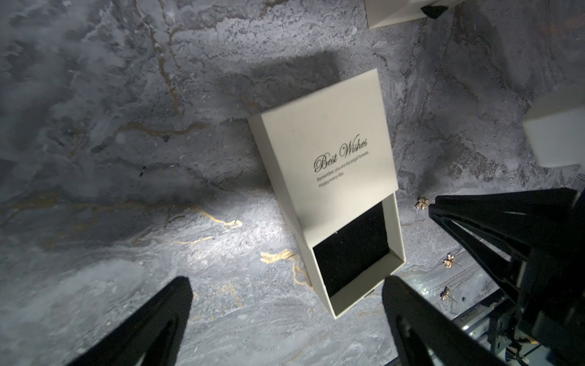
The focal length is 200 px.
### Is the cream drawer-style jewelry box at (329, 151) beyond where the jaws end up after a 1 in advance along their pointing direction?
Yes

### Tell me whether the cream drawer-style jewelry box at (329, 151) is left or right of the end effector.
right

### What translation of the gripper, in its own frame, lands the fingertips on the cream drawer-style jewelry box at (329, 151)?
0.9 in to the right, 1.8 in up, 1.9 in forward

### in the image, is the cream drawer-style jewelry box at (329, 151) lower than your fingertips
No

